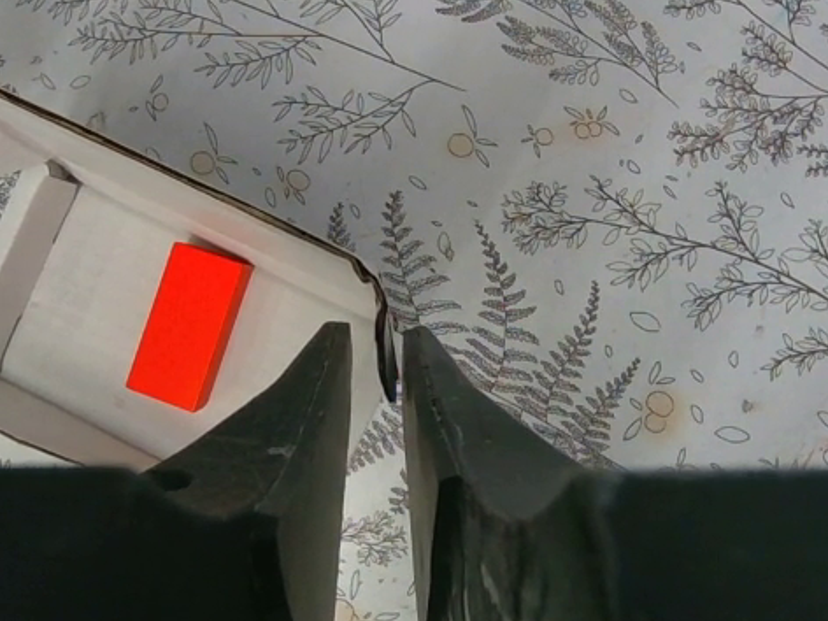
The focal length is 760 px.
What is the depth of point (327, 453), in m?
0.092
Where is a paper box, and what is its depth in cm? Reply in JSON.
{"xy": [44, 335], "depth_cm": 25.9}
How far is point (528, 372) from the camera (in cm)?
24.9
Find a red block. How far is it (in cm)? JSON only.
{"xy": [204, 281], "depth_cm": 24.4}
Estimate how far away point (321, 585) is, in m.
0.088
